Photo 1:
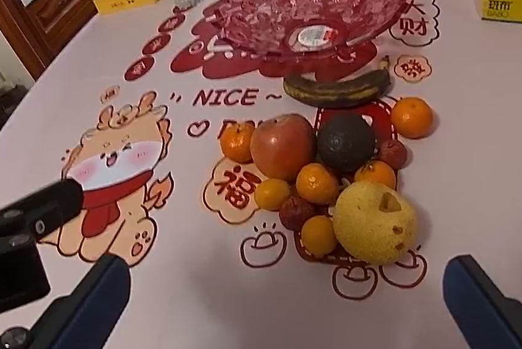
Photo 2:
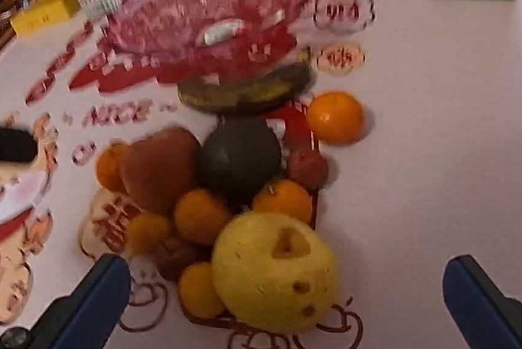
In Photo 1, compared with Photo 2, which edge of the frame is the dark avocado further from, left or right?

left

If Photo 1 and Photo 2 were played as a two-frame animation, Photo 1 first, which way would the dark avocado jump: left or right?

left

